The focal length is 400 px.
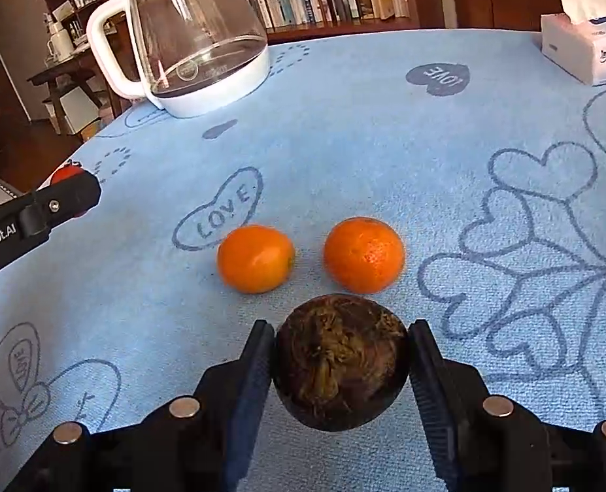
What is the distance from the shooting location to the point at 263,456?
0.153 meters

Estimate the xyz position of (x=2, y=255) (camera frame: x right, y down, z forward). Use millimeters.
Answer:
(-98, 4, 104)

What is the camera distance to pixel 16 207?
109mm

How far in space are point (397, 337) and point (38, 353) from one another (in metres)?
0.249

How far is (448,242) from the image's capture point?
0.205 metres

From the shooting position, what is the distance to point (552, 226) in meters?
0.188

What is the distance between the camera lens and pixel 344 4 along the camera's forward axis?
115.6 cm

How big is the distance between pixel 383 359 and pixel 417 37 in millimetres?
440

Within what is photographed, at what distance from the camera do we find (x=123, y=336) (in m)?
0.224

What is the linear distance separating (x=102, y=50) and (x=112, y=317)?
34.6 centimetres

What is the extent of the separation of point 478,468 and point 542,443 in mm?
13

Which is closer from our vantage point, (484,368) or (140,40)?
(484,368)

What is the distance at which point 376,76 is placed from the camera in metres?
0.371

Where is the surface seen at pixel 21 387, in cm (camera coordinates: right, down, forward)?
(-19.2, 9.7, 21.1)

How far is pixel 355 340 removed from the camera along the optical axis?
0.105 meters

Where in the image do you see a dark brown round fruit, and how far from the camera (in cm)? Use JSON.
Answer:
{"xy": [340, 362], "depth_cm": 10.2}

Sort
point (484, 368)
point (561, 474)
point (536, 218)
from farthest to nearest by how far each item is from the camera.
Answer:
point (536, 218)
point (484, 368)
point (561, 474)

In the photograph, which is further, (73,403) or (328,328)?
(73,403)
